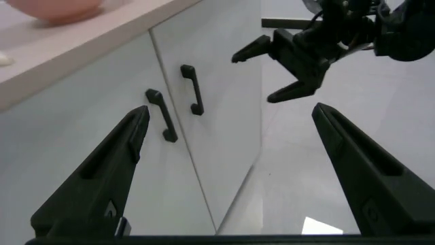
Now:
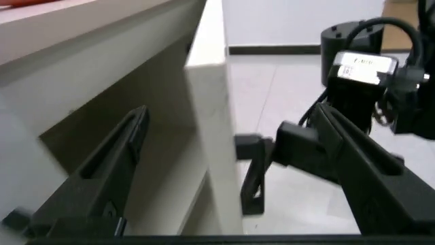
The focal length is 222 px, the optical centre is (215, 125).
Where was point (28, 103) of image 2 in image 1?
[169, 40]
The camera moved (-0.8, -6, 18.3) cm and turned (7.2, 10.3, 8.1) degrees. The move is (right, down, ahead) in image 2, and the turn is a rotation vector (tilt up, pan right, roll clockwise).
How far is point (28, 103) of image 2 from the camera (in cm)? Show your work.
Match in image 1: (169, 40)
Lens distortion: small
Without the rotation = (169, 40) rotated by (-7.2, -10.3, -8.1) degrees = (118, 77)
Shift in x = 118 - 28 = 90 px
Pixels from centre = 118 - 215 = -97 px
Depth = (focal length * move right - pixels from centre * move ahead) / shift = (222 * (-0.8) - (-97) * 18.3) / 90 = (-177.6 - (-1775.1)) / 90 = 1597.5 / 90 = 17.8 cm
